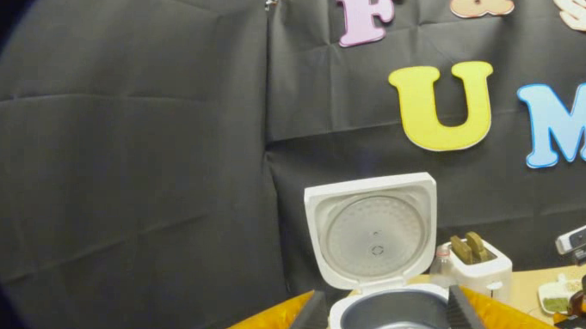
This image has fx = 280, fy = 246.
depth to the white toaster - 18.5 inches
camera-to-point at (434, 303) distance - 17.3 inches
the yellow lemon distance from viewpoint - not in frame
